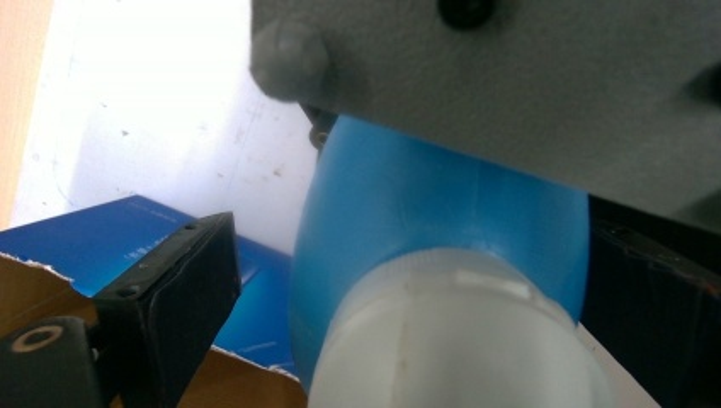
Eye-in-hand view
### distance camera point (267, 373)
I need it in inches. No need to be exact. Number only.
14

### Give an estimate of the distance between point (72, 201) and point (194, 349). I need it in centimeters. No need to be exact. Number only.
41

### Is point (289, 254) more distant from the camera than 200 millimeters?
Yes.

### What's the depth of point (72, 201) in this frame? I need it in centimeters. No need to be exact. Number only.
38

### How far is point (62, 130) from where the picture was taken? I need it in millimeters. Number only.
366

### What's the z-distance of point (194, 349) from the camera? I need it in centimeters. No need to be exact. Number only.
8

